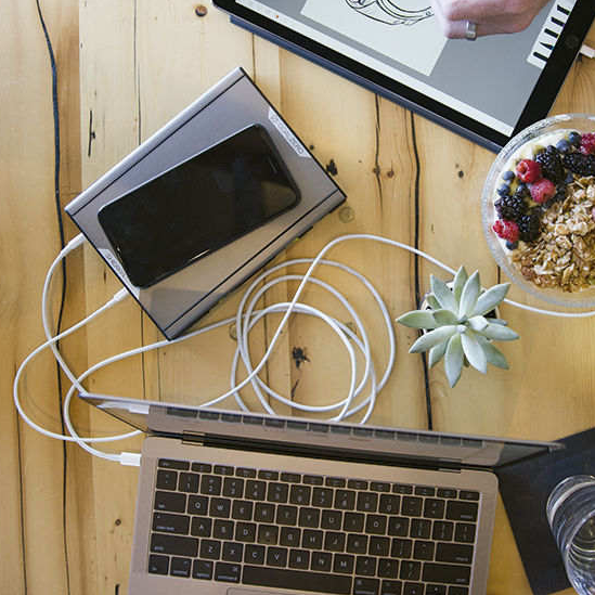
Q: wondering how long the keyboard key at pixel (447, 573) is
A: 4.0 centimetres
